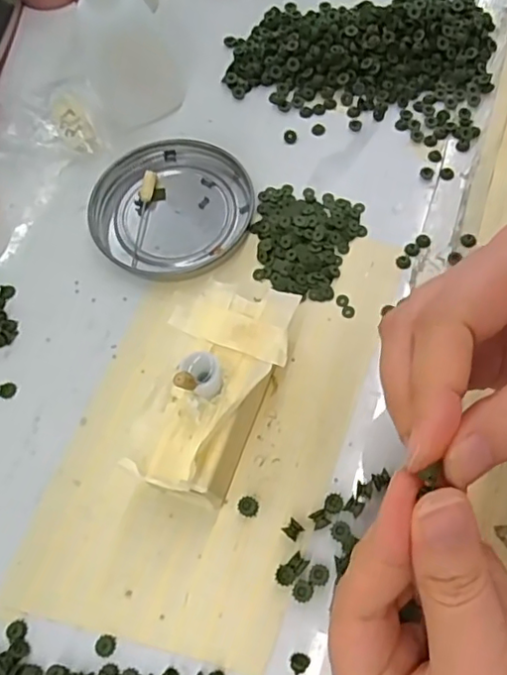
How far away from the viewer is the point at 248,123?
0.33 meters

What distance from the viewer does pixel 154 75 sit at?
315 mm

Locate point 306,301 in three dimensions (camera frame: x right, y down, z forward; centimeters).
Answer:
(2.6, -1.7, 27.8)

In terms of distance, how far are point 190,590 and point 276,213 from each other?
17.4 centimetres

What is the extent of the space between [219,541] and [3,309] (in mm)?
149

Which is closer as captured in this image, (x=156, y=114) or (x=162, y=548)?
(x=162, y=548)

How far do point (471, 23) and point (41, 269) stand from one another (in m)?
0.27

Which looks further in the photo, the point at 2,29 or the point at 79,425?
the point at 2,29

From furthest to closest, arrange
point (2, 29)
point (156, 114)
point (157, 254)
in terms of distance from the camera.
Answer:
point (2, 29), point (156, 114), point (157, 254)

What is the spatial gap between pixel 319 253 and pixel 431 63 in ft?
0.45

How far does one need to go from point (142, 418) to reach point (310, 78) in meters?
0.21

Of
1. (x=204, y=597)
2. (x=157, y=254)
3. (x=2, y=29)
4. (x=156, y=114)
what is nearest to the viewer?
(x=204, y=597)

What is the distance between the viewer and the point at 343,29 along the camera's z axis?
32.6cm

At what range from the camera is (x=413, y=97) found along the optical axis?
322 millimetres

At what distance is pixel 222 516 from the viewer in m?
0.25

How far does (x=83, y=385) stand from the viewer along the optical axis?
10.92 inches

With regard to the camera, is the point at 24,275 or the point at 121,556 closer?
the point at 121,556

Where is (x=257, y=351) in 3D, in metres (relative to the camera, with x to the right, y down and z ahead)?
(0.002, 0.005, 0.237)

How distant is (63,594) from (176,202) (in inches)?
7.30

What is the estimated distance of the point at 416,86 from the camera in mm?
322

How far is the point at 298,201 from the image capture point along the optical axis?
0.989 ft

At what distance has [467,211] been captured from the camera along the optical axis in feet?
0.94

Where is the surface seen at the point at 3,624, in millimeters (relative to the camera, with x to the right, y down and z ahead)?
(-92, 108, 240)
